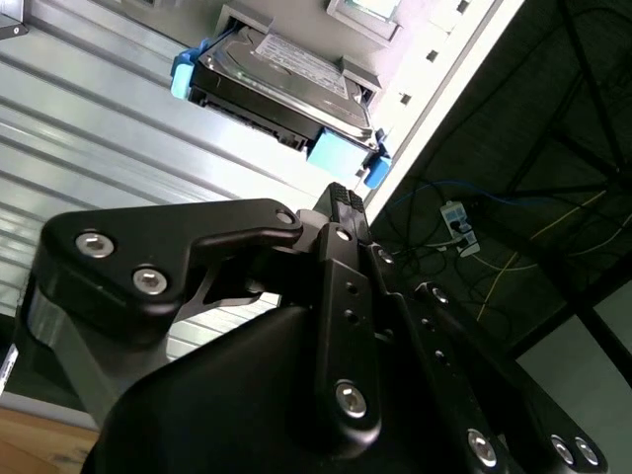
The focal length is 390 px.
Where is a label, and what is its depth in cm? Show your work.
Pixel: (273, 48)
Opposite edges: (262, 41), (345, 85)
Apparent size = √((345 − 262)² + (85 − 41)²) = 94 px
Actual size ≈ 6.1 cm
Distance = focal length × actual size / apparent size = 390 × 6.1 / 94 = 25.3 cm
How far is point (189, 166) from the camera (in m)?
0.382
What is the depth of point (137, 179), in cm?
39.0
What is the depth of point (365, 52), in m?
0.313
